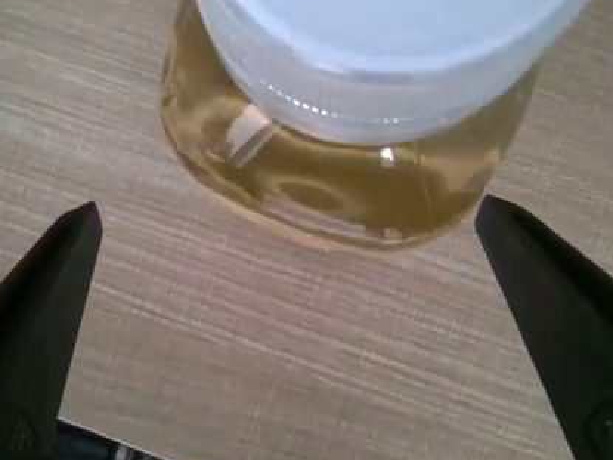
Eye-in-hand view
[request] Measure point (209, 215) to point (70, 311), straight line.
(1) 25.7 cm (2) 2.7 cm (3) 5.8 cm (4) 12.2 cm
[reply] (4)
[request] Measure point (9, 6) to point (325, 419), straight line.
(1) 45.8 cm (2) 24.5 cm (3) 85.5 cm
[reply] (2)
[request] Measure point (198, 303) to point (120, 36), straight line.
(1) 13.1 cm (2) 52.4 cm (3) 6.5 cm (4) 26.2 cm
[reply] (1)
[request] From the camera, how far is point (70, 311)?
(1) 6.0 cm (2) 3.8 cm (3) 9.5 cm
[reply] (3)
[request] What's the distance to point (9, 6) from the camera position?
(1) 45.5 cm (2) 21.9 cm (3) 195.6 cm (4) 94.3 cm
[reply] (2)
